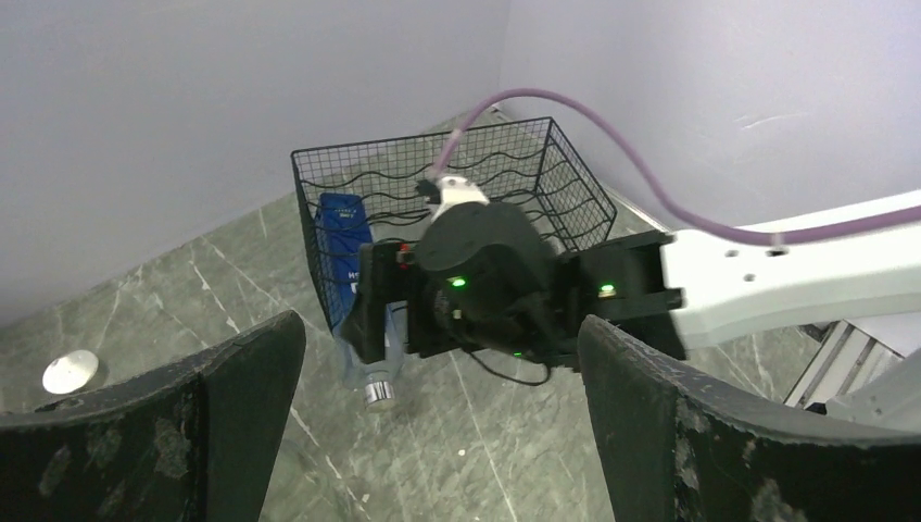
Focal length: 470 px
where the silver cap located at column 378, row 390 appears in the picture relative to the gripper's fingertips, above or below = below
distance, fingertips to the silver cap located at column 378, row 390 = 37.4 centimetres
